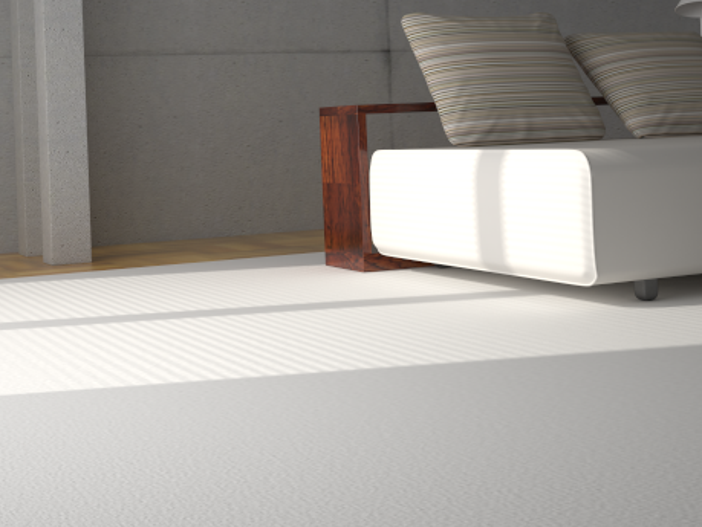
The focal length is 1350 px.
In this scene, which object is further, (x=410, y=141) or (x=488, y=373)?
(x=410, y=141)

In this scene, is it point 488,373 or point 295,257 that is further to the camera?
point 295,257

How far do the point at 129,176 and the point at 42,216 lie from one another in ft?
3.39

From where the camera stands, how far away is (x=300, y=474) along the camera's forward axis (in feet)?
8.28

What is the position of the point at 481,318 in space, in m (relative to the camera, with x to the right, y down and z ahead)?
(0.41, 0.17, 4.35)

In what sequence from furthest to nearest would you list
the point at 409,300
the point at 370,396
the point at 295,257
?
the point at 295,257, the point at 409,300, the point at 370,396

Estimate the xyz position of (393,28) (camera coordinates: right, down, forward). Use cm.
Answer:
(27, -148, 844)

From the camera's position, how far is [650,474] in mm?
2430

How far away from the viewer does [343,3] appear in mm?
8283

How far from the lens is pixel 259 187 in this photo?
8.14 meters

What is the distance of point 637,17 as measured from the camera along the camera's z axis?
364 inches

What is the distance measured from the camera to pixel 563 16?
8.98 meters

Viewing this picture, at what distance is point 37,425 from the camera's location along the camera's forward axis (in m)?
3.03

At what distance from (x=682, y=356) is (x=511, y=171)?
134 cm

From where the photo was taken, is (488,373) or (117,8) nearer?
(488,373)

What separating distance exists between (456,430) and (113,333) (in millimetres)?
1805

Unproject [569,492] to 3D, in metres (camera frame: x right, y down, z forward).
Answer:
(0.37, 0.38, 2.34)

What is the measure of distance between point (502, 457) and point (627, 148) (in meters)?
2.13

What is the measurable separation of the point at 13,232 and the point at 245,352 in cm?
399

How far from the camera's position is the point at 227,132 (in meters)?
8.02

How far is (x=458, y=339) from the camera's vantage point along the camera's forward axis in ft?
13.0

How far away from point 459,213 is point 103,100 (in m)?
3.27

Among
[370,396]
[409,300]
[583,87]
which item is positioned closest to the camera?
[370,396]
